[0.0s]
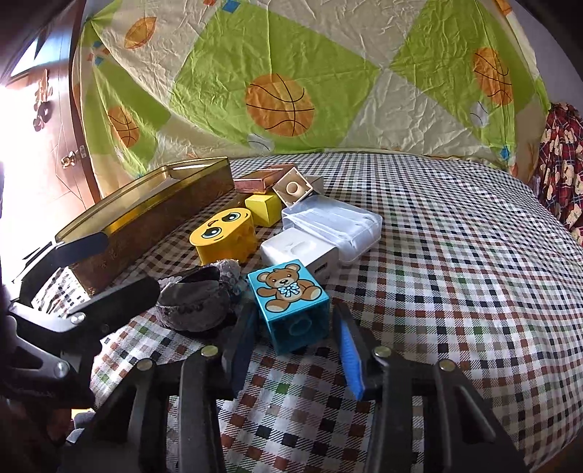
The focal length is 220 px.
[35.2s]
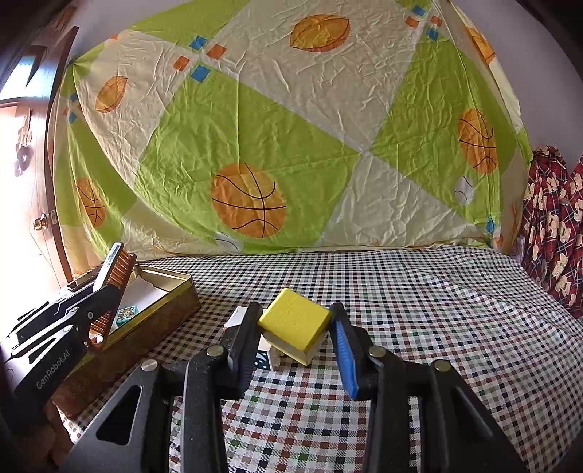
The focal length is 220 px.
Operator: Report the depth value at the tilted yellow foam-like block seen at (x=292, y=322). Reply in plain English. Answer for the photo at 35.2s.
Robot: The photo places the tilted yellow foam-like block seen at (x=292, y=322) at a depth of 0.098 meters.
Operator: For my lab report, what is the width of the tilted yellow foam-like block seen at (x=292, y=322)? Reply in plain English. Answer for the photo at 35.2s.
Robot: The physical width of the tilted yellow foam-like block seen at (x=292, y=322) comes out to 0.030 meters.
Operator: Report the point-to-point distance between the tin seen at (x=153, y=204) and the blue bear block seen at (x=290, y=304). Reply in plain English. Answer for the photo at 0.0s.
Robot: Between the tin seen at (x=153, y=204) and the blue bear block seen at (x=290, y=304), the distance is 0.210 meters.
